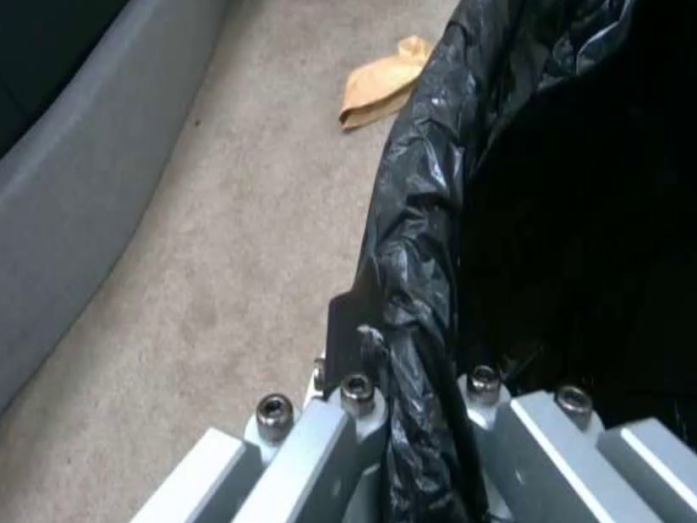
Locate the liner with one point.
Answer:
(415, 322)

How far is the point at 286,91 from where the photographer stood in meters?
0.82

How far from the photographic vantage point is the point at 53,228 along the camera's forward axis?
534 mm

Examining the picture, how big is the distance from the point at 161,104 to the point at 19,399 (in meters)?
0.41

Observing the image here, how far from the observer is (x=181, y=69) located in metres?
0.79

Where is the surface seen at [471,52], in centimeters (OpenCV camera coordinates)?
(4.1, -5.3, 14.2)

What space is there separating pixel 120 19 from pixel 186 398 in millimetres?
450

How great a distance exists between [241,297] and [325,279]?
0.387 feet

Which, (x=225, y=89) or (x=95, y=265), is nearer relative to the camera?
(x=95, y=265)

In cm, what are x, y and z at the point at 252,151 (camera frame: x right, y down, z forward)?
(-17.1, -14.6, 73.8)

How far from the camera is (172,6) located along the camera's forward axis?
0.74 meters

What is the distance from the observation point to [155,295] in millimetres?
602

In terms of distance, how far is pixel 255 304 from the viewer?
56.1cm

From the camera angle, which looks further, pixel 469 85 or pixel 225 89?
pixel 225 89

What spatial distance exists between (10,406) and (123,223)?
0.24 metres

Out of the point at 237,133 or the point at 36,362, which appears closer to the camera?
the point at 36,362

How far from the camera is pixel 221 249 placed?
0.63 m

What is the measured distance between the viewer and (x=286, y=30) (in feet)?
3.12
